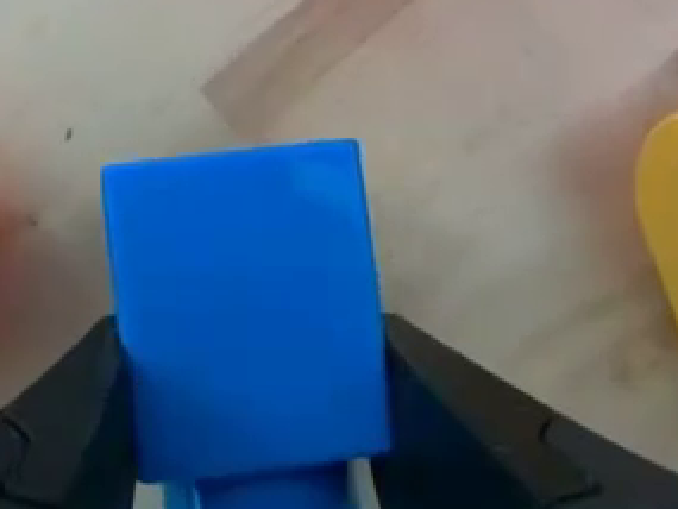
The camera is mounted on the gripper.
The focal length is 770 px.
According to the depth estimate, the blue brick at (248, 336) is 0.089 m from the camera.
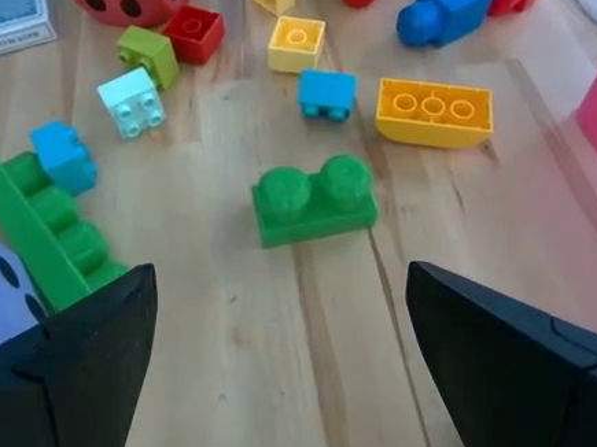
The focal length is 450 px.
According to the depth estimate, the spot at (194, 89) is 0.300 m from the camera.
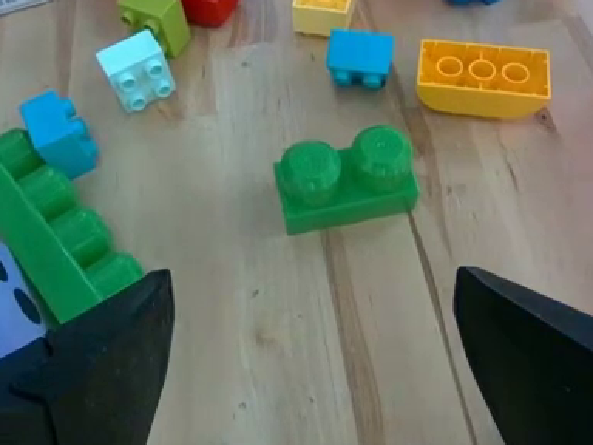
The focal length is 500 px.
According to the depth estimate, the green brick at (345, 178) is 0.226 m from the camera.
